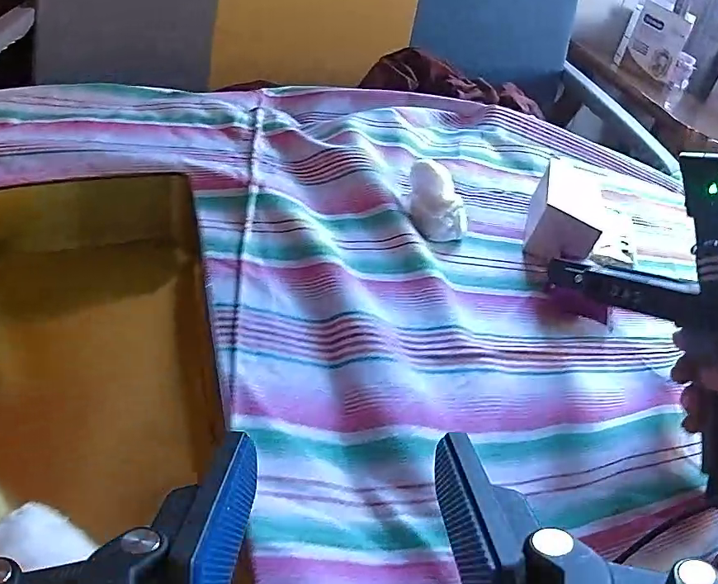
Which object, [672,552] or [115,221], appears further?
[115,221]

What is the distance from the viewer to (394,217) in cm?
35.8

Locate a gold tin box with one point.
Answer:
[191, 261]

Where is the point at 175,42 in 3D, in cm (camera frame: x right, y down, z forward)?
(-34.5, -47.7, 83.8)

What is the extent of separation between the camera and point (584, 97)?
0.955 m

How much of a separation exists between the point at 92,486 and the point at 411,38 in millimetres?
960

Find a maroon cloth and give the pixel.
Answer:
(438, 71)

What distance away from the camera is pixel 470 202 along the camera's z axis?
0.430m

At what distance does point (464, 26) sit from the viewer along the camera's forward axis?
3.007ft

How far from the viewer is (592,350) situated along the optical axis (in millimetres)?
329

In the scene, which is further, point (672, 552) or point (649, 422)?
point (649, 422)

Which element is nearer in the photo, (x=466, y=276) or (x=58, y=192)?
(x=58, y=192)

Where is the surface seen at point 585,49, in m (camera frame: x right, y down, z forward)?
(0.631, -0.676, 1.194)

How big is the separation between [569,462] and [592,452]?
2.1 centimetres

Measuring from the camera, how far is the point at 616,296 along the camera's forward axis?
0.900 ft

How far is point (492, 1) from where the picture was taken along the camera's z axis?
895 millimetres

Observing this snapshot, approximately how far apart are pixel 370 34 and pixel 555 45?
417mm

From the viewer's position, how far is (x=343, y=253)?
335mm

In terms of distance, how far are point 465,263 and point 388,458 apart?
6.89 inches
